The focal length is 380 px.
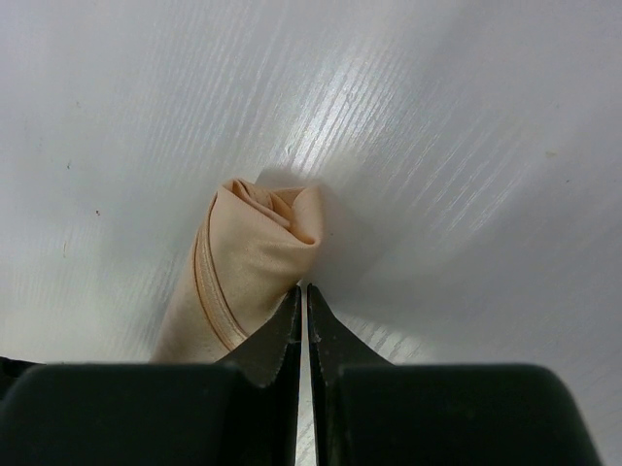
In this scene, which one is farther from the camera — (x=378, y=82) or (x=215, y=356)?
(x=215, y=356)

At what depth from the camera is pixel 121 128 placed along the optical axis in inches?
6.86

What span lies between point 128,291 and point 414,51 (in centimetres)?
18.6

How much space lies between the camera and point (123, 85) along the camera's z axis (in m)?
0.166

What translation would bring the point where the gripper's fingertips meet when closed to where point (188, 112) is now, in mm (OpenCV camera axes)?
(-47, -70, 5)

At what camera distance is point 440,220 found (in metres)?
0.122

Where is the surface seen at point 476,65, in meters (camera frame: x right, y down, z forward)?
(0.046, -0.047, 0.104)

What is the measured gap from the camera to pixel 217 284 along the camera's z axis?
14.3cm

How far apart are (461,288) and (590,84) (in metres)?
0.067

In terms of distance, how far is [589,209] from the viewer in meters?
0.103

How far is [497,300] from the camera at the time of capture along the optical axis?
0.399ft

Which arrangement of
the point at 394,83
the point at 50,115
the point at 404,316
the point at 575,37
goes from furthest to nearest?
1. the point at 50,115
2. the point at 404,316
3. the point at 394,83
4. the point at 575,37

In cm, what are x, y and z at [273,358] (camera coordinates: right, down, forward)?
(-0.7, 2.5, 7.7)

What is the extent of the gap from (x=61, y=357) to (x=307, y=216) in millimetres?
248

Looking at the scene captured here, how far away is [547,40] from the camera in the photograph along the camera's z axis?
9.6cm

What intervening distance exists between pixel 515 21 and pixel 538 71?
0.014m

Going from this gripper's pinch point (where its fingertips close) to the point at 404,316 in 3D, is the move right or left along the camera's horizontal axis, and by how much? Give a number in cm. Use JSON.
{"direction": "right", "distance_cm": 3.7}

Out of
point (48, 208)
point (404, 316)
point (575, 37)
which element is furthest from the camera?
point (48, 208)

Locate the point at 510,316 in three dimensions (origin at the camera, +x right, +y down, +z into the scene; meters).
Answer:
(0.065, 0.027, 0.121)

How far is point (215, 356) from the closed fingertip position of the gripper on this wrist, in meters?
0.051

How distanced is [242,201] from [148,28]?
3.31 inches

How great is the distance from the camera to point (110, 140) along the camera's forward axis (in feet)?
0.591

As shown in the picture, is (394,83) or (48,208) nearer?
(394,83)

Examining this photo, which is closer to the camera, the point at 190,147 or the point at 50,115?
the point at 190,147

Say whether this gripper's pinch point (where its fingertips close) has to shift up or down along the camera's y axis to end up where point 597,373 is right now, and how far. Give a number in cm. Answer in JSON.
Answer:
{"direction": "down", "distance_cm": 2.2}

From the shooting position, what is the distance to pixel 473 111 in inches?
4.25

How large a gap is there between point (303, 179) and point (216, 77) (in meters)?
0.051
